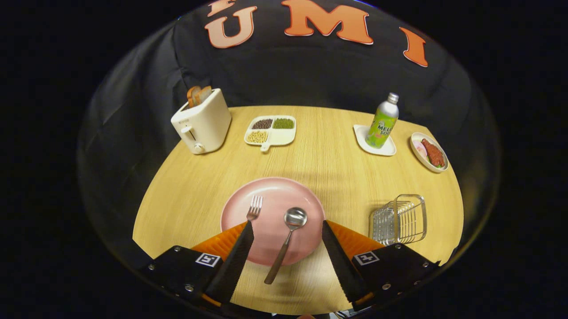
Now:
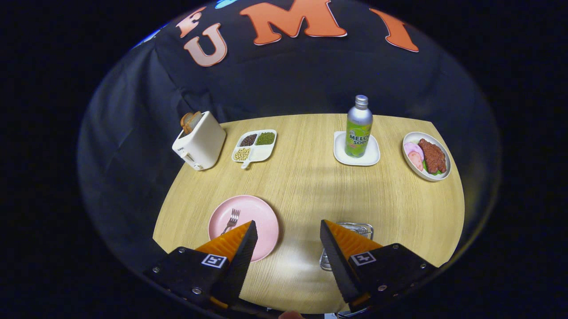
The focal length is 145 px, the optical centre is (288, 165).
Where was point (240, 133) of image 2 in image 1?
[249, 118]
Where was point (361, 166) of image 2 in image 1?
[383, 156]
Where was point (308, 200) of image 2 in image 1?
[343, 185]
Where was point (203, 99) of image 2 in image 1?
[204, 82]
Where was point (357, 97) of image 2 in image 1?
[391, 94]
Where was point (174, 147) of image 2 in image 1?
[174, 120]
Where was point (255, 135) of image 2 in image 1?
[270, 120]
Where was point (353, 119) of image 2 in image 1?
[385, 111]
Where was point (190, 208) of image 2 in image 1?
[186, 200]
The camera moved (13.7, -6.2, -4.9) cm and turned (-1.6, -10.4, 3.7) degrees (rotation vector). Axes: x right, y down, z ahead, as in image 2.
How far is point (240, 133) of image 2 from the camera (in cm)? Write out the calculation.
Match in image 1: (249, 118)
Lens distortion: too large to triangulate
Depth by eye ≈ 60.5 cm
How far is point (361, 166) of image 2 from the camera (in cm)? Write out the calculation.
Match in image 1: (383, 156)
Lens distortion: too large to triangulate
Depth by eye ≈ 35.2 cm
